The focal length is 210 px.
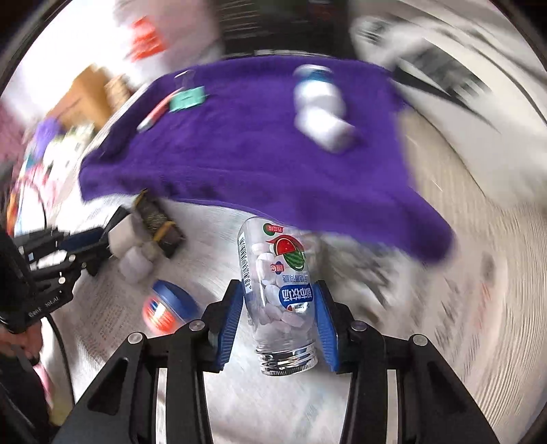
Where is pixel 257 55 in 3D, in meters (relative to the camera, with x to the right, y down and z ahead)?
(-0.035, -0.298, 0.260)

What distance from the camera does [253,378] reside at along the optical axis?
10.8 centimetres

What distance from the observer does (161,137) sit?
8.07 inches

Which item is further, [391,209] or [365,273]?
[365,273]

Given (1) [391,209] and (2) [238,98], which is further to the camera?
(2) [238,98]

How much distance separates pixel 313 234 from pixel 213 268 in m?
0.073

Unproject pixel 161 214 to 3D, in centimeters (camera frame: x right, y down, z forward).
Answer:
(-9.5, -1.5, 15.3)

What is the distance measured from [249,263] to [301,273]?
0.090 ft

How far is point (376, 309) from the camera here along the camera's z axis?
11.6cm

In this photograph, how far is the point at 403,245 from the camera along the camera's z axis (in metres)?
0.119

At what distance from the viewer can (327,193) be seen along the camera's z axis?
4.36 inches

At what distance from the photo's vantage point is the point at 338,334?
71mm

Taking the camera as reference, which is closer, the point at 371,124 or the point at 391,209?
the point at 391,209

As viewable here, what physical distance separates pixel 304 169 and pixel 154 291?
0.140 meters

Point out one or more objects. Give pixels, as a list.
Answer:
- clear candy bottle [277, 293]

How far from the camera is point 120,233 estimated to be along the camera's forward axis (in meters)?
0.133

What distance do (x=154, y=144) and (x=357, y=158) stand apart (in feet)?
0.719

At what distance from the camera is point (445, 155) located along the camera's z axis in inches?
6.19
